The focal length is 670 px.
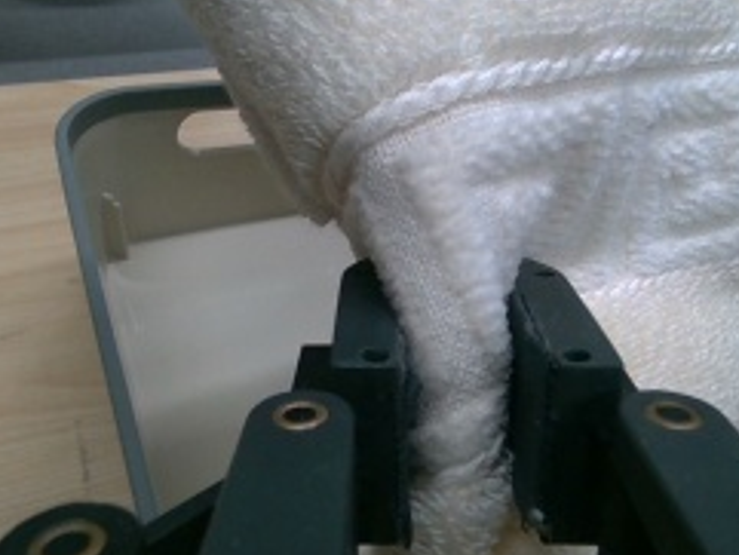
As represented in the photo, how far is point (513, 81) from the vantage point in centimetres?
9.2

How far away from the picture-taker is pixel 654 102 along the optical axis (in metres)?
0.11

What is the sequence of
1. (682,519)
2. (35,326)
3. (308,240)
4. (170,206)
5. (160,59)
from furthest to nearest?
1. (160,59)
2. (308,240)
3. (170,206)
4. (35,326)
5. (682,519)

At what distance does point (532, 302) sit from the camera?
0.293ft

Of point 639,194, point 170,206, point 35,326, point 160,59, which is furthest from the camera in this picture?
point 160,59

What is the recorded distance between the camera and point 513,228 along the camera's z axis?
9.6 cm

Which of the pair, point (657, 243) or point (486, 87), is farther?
point (657, 243)

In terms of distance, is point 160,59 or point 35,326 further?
point 160,59

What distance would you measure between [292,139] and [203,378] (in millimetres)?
231

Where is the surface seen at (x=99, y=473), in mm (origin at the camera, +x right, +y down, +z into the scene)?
(-107, 78, 266)

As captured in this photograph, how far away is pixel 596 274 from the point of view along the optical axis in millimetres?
115

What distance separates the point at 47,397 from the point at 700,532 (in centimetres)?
28.5

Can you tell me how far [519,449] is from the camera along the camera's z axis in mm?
86

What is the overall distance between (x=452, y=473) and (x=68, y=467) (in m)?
0.23

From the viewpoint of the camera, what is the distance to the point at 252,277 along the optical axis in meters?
0.35

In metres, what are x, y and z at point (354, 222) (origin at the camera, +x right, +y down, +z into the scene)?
(-0.002, -0.008, 0.091)

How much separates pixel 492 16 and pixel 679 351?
0.06 m

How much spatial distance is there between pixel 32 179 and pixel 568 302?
36.2 cm

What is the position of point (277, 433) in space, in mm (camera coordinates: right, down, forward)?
(-9, 16, 68)

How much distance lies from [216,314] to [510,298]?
255 millimetres

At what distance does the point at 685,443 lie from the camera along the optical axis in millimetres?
65

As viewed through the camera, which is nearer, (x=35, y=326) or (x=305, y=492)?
(x=305, y=492)

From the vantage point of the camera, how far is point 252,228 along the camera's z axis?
1.224ft
